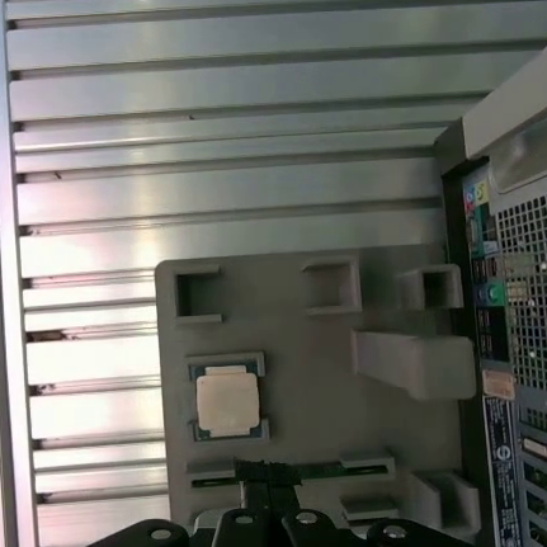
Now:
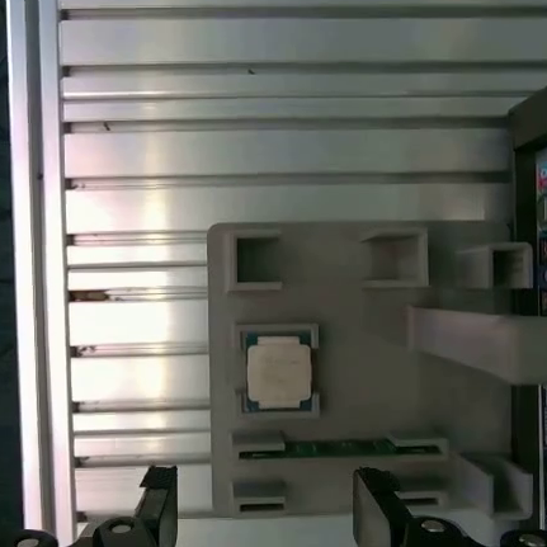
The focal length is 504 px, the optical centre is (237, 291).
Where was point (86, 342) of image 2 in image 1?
[45, 380]
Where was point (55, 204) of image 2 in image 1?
[10, 251]
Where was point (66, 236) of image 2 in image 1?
[22, 280]
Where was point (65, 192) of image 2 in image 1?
[19, 238]
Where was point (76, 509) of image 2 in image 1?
[40, 546]
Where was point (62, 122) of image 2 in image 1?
[15, 173]
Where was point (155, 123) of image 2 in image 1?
[104, 170]
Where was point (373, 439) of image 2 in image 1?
[326, 462]
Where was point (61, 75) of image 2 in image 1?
[13, 130]
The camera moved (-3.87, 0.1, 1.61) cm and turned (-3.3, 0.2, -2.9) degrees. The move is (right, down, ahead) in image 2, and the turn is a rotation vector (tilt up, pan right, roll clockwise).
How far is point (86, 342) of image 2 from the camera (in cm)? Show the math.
Match in image 1: (45, 380)
Lens distortion: small
Corrected for the turn = (45, 380) rotated by (3.3, -0.2, 2.9) degrees = (41, 341)
Shift in x = 41 − 86 = -45 px
Pixels from centre = 41 − 237 = -196 px
Depth = (focal length × move right − pixels from centre × move ahead) / shift = (504 × (-3.87) − (-196) × 1.61) / (-45) = (-1950.48 − (-315.56)) / (-45) = -1634.92 / (-45) = 36.3 cm
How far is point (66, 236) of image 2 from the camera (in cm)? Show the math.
Match in image 1: (22, 280)
Lens distortion: small
Corrected for the turn = (22, 280) rotated by (3.3, -0.2, 2.9) degrees = (21, 240)
Shift in x = 21 − 66 = -45 px
Pixels from centre = 21 − 237 = -216 px
Depth = (focal length × move right − pixels from centre × move ahead) / shift = (504 × (-3.87) − (-216) × 1.61) / (-45) = (-1950.48 − (-347.76)) / (-45) = -1602.72 / (-45) = 35.6 cm
